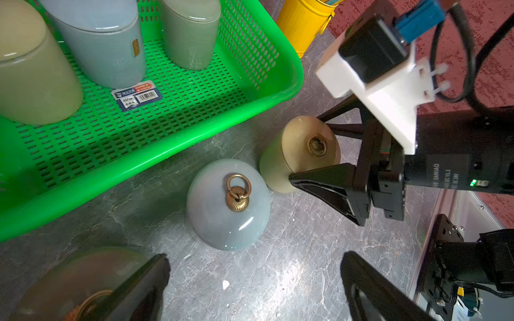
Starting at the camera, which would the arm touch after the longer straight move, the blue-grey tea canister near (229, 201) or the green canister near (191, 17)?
the green canister
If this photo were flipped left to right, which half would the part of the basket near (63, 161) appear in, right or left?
right
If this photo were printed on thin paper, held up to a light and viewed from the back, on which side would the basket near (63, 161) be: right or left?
right
